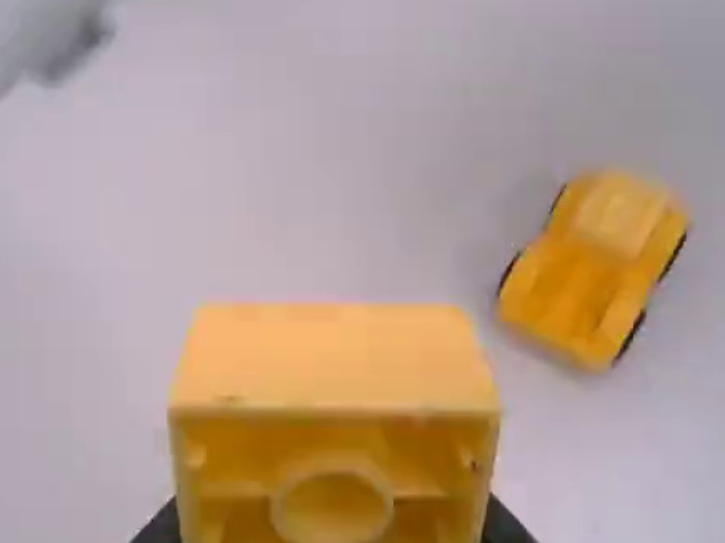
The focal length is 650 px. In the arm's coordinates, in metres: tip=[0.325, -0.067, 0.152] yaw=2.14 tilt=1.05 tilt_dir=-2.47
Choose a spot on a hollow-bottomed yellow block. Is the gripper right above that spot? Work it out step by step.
Hollow-bottomed yellow block: at (339, 358)
Going straight down, the gripper lands at: (330, 510)
Gap right in the image ≈ 0.007 m
Gap up in the image ≈ 0.010 m
Image right, in the arm's axes = (cos(yaw), sin(yaw)) = (cos(2.14), sin(2.14)) = (-0.539, 0.842)
Image up, in the arm's axes = (-sin(yaw), cos(yaw)) = (-0.842, -0.539)
Move = gap right × image right + gap up × image up = 0.007 × (-0.539, 0.842) + 0.010 × (-0.842, -0.539) = (-0.012, 0.001) m
Goal = tip + move = (0.325, -0.067) + (-0.012, 0.001) = (0.313, -0.066) m
Length of the move = √((-0.012)² + 0.001²) = 0.012 m
Lined up (within 0.02 m)? 0.012 < 0.02, so yes
